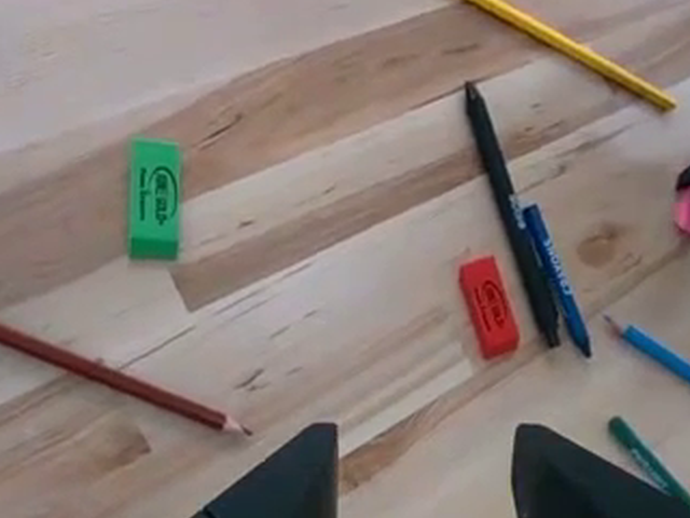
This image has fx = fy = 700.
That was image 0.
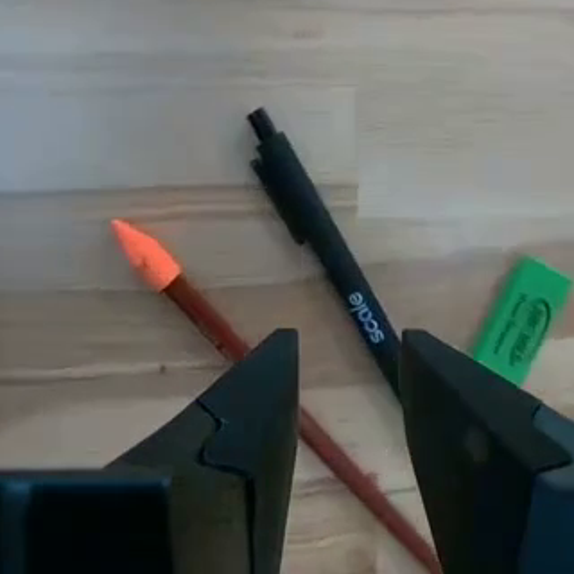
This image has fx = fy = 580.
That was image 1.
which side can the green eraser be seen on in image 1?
Right
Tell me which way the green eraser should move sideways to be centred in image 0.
Right
